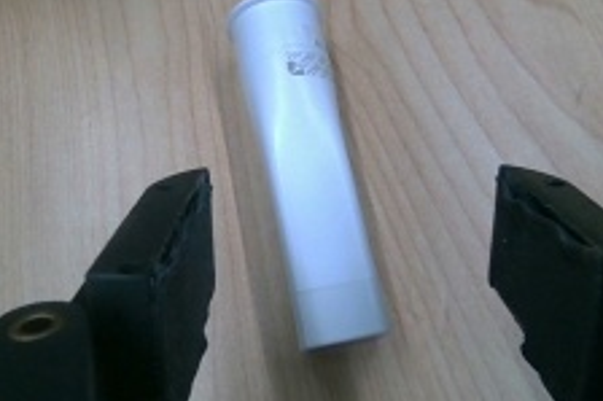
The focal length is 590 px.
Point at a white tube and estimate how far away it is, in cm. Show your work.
Location: (310, 162)
Edges: (267, 175), (348, 157)
Span in pixels = √((348 - 267)² + (175 - 157)²) = 83 px
True span ≈ 1.9 cm
Distance = focal length · true span / span in pixels = 590 · 1.9 / 83 = 13.5 cm
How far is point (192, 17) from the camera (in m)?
0.177
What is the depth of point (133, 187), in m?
0.156
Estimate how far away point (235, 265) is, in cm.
14.8
